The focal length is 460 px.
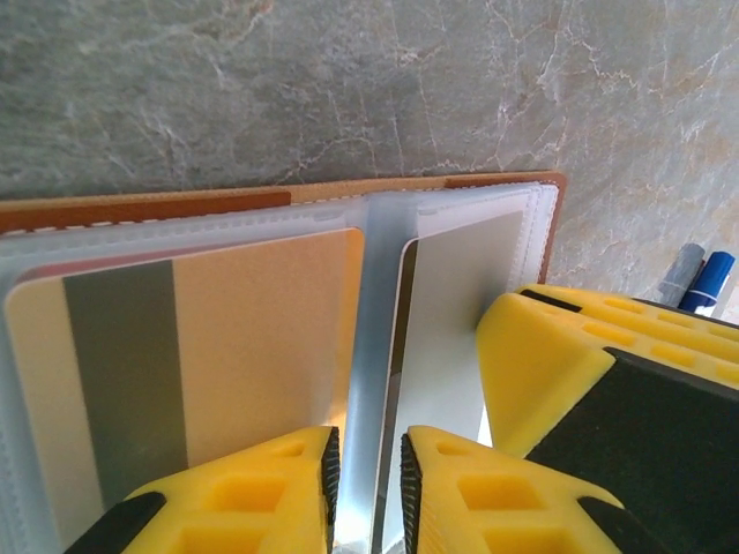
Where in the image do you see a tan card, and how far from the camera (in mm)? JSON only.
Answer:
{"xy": [254, 346], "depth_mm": 76}

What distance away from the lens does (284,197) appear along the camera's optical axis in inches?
3.13

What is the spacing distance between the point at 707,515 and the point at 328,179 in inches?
3.49

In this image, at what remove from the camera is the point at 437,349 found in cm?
11.4

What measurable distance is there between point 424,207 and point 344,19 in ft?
0.122

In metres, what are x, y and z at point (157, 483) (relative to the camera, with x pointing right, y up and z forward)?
(-0.031, -0.030, 0.067)

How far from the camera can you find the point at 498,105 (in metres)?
0.111

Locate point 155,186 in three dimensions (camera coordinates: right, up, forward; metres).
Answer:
(-0.030, 0.013, 0.066)

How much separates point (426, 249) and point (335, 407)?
0.127 ft

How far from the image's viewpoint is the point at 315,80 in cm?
7.7

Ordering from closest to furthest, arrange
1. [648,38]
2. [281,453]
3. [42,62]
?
[42,62]
[281,453]
[648,38]

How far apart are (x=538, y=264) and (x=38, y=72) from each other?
5.14 inches

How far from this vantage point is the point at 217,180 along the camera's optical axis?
0.072m

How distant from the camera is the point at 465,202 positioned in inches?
4.06

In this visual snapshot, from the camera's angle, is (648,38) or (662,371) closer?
(662,371)

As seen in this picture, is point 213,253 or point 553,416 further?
point 553,416

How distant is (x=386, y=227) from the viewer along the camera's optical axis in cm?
9.2

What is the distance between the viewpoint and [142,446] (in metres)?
0.068
